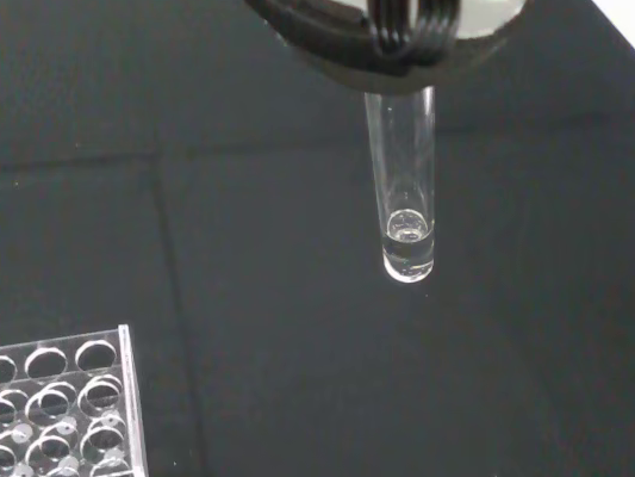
Question: How far off is the spot at pixel (236,444) from whoever took this picture?
Answer: approx. 42.3 cm

Question: distance from camera to the spot at pixel (628,453)?
Answer: approx. 44.8 cm

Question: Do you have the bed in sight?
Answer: no

